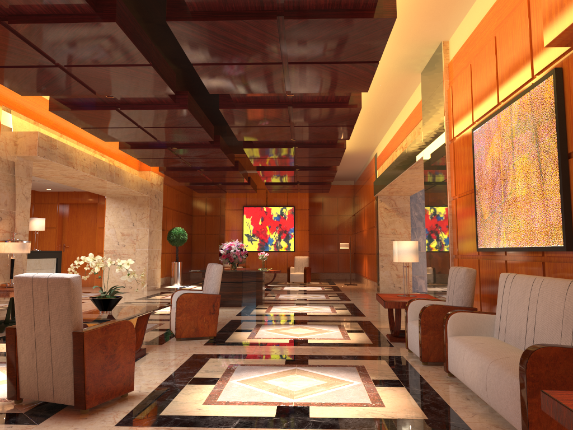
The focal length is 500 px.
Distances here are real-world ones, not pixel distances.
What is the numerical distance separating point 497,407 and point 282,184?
13097 millimetres

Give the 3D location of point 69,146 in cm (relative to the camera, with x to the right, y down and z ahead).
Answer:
(-419, -94, 958)

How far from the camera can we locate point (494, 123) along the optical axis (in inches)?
205

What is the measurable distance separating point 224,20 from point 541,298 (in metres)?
3.58

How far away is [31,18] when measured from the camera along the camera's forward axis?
474cm

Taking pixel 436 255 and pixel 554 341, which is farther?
pixel 436 255

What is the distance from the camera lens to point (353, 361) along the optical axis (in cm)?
510

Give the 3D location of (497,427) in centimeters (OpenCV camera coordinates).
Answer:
(136, 150, 320)

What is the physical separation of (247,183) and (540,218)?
491 inches

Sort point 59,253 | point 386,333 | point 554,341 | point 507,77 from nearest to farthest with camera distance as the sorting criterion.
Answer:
point 554,341 → point 507,77 → point 386,333 → point 59,253

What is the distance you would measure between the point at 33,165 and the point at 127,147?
74.0 inches

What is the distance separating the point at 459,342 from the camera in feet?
13.7

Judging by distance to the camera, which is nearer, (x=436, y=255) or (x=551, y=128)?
(x=551, y=128)

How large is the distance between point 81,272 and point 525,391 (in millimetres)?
15484

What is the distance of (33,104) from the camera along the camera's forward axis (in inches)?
351

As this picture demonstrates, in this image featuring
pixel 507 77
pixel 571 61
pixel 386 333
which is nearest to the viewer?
pixel 571 61

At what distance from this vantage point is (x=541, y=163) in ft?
13.7

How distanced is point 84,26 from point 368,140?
32.4 ft

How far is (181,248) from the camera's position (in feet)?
63.9

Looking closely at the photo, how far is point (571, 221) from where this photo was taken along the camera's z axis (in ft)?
12.5

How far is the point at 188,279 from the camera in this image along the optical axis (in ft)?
67.8

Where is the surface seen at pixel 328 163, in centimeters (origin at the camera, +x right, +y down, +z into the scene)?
(104, -77, 1219)

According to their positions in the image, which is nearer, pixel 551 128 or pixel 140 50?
pixel 551 128
